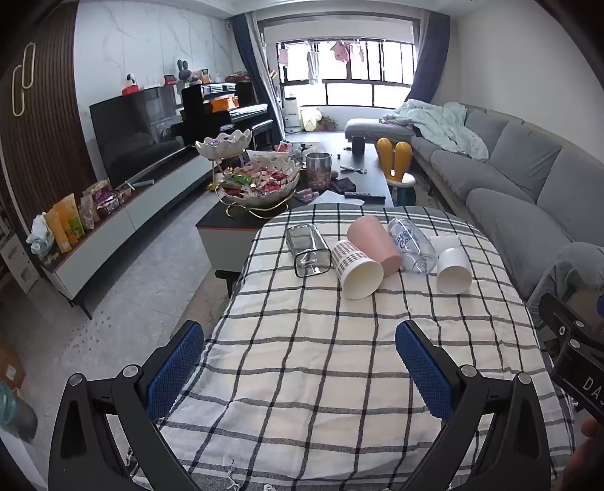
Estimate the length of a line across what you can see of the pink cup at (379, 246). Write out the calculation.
Actual size ≈ 12.0 cm
Opposite edges: (354, 220), (399, 267)
Size in the image = √((399 - 354)² + (267 - 220)²) = 65 px
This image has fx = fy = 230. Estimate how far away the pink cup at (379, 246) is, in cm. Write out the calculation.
Distance = focal length × actual size / size in the image = 230 × 12.0 / 65 = 42.5 cm
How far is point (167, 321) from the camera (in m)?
0.94
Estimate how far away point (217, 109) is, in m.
1.98
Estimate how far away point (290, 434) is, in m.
0.21
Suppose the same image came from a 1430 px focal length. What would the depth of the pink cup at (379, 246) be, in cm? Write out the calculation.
Distance = focal length × actual size / size in the image = 1430 × 12.0 / 65 = 264.0 cm
